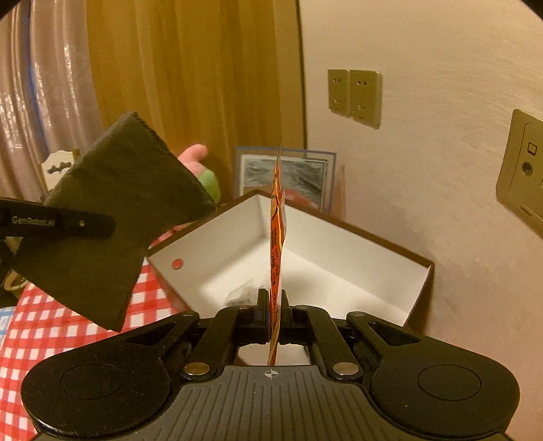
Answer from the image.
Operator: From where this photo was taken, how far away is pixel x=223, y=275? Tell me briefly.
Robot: It's roughly 460 mm from the lens.
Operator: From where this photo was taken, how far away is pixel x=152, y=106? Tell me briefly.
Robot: It's roughly 482 mm from the lens.
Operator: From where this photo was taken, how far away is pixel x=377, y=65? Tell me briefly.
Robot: It's roughly 283 mm from the lens.
